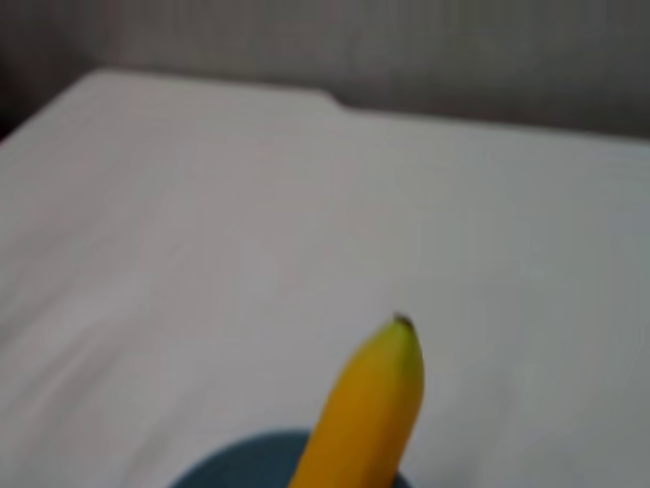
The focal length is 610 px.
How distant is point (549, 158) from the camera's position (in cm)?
50.2

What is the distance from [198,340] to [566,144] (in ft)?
1.09

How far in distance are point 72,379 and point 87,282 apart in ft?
0.36

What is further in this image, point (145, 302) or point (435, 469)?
point (145, 302)

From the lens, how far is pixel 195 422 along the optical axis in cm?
40.6

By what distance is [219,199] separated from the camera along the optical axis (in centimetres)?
58.5

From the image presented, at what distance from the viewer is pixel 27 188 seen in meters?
0.70

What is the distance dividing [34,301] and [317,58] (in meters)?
0.35

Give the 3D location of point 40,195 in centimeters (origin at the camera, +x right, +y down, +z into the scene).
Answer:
(-32.1, -5.5, 68.3)

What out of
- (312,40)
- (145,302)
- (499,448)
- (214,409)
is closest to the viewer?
(499,448)

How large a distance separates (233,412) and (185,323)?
0.10m

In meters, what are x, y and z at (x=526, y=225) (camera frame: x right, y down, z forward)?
(0.143, -0.015, 0.454)

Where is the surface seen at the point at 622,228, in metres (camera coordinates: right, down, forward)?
(0.200, -0.012, 0.428)

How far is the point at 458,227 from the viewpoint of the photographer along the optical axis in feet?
1.55

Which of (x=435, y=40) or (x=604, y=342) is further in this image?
(x=435, y=40)

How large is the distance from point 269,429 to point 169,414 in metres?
0.08

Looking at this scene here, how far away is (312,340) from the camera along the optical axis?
43.0 centimetres

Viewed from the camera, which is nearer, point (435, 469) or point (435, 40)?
point (435, 469)

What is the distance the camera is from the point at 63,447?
0.42m

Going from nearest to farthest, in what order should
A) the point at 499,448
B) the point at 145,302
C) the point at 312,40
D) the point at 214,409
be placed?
1. the point at 499,448
2. the point at 214,409
3. the point at 145,302
4. the point at 312,40

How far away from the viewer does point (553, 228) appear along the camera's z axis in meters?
0.45

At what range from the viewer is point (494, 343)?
15.30 inches

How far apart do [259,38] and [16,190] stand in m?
0.33
